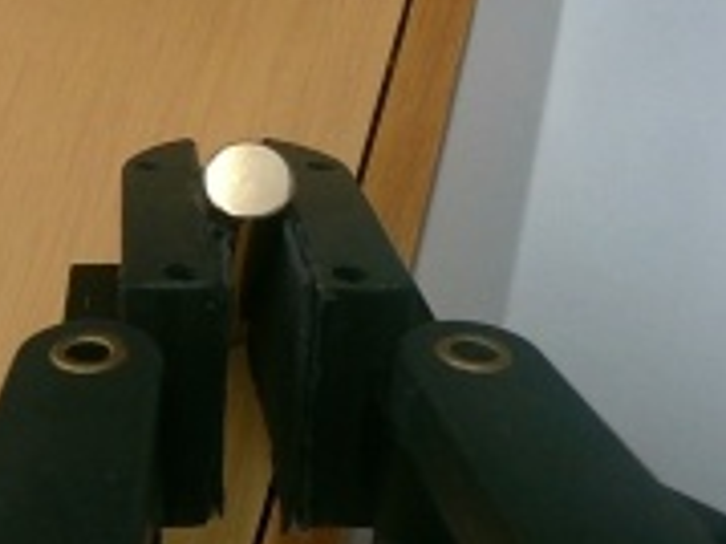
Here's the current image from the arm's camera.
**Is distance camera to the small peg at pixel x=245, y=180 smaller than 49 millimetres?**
no

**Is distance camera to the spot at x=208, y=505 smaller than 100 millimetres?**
yes

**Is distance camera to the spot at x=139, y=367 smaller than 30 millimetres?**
no

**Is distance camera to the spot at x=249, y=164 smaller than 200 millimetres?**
yes

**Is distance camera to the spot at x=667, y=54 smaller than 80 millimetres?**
no

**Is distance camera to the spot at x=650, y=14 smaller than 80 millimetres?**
no

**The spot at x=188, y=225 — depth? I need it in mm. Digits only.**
91

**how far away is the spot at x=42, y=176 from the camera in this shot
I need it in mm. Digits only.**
124

